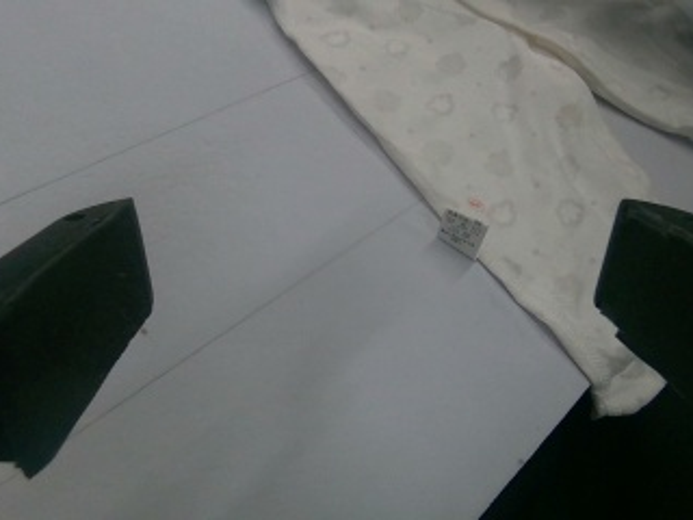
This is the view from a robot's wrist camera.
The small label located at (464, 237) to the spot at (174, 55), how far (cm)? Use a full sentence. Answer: A string stretched from the small label located at (464, 237) to the spot at (174, 55) would measure 16.7 cm.
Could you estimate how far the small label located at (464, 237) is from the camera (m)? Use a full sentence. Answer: From where the picture was taken, the small label located at (464, 237) is about 0.203 m away.
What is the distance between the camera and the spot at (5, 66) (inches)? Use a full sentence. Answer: Looking through the camera, the spot at (5, 66) is about 8.2 in away.
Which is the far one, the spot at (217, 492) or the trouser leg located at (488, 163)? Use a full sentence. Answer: Given the spot at (217, 492) and the trouser leg located at (488, 163), the farther one from the lens is the trouser leg located at (488, 163).
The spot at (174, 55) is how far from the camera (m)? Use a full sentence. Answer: Looking through the camera, the spot at (174, 55) is about 0.232 m away.
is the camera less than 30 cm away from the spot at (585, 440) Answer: Yes.
